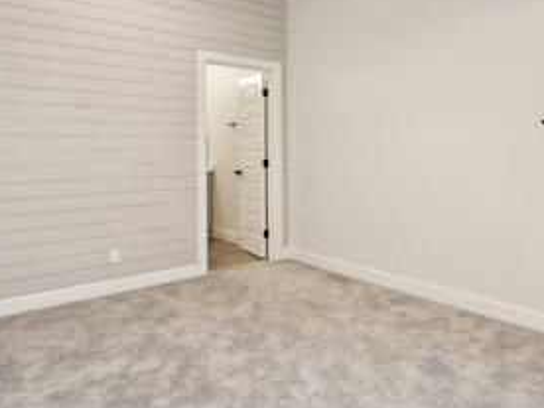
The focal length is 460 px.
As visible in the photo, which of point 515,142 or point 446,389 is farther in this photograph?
point 515,142

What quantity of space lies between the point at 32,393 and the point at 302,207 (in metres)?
2.82

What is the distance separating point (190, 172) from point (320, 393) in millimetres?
2718

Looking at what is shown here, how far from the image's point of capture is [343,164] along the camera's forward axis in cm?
437

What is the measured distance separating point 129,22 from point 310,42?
1.63 meters

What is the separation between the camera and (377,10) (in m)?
3.77

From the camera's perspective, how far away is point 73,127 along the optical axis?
4.16 meters

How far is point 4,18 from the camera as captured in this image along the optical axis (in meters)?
3.85

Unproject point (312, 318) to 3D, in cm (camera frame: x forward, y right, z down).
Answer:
(340, 34, 79)

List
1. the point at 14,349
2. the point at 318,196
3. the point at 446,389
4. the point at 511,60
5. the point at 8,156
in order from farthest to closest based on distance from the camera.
the point at 318,196, the point at 8,156, the point at 14,349, the point at 511,60, the point at 446,389

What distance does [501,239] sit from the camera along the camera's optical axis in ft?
9.57

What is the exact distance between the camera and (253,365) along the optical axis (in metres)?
2.78

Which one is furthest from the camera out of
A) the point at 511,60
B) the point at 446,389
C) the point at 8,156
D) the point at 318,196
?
the point at 318,196

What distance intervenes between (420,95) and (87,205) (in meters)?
2.84

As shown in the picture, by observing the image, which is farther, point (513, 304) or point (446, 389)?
point (513, 304)

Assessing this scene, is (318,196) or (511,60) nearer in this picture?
(511,60)

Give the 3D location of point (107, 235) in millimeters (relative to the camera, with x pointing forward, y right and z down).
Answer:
(4365, -1251, 220)

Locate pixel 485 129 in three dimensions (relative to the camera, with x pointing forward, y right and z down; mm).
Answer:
(2931, 1505, -521)

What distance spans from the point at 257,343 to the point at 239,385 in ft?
1.64

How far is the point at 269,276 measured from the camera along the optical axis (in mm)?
4576

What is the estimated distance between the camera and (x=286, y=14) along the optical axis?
16.3 feet

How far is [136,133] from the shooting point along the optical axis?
4376 millimetres

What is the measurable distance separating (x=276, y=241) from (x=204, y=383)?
8.70 feet
